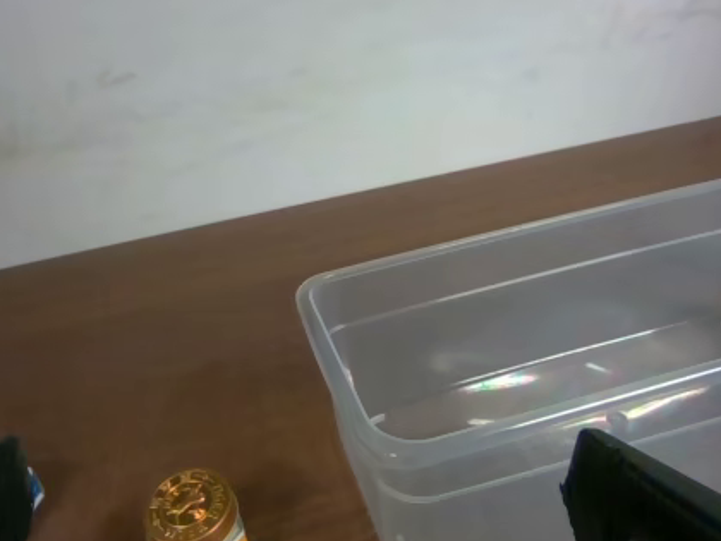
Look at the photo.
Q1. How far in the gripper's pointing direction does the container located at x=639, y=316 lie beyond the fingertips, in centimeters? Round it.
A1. 24 centimeters

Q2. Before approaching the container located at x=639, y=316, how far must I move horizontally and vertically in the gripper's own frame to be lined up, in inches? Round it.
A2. 9 inches right; 4 inches down

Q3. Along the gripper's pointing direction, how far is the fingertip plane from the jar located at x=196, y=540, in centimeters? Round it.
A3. 8 centimeters

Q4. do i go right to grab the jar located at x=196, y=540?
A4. no

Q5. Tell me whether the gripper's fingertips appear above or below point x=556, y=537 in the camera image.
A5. above

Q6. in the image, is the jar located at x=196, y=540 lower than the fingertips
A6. yes

